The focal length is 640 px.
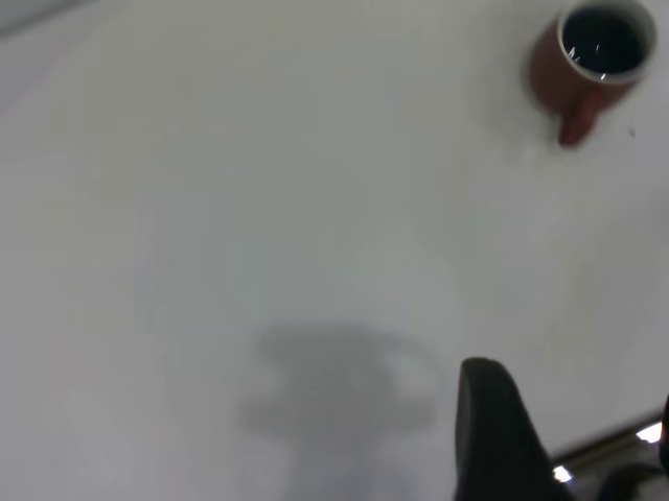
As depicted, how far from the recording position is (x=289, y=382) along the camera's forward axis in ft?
1.89

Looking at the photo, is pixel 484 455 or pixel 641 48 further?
pixel 641 48

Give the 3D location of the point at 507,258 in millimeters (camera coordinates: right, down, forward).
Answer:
(149, 0, 576)

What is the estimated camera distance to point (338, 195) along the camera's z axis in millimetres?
590

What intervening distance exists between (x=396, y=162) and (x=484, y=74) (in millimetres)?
114

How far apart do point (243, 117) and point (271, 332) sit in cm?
20.3

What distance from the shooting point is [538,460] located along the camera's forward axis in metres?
0.09

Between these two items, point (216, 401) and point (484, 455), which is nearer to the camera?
point (484, 455)

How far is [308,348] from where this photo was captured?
57.7 cm

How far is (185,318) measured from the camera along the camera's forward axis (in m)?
0.59

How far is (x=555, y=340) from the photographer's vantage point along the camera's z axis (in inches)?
22.31

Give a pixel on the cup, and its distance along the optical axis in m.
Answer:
(585,64), 0.559 m

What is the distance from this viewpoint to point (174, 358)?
583 millimetres

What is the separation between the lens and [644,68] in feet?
1.70

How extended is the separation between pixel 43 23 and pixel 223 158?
0.724 feet

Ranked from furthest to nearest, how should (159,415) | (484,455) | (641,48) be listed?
(159,415) > (641,48) > (484,455)

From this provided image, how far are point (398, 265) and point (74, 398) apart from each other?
1.039ft

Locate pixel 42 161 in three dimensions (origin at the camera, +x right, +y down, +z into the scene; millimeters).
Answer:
(-281, -91, 608)
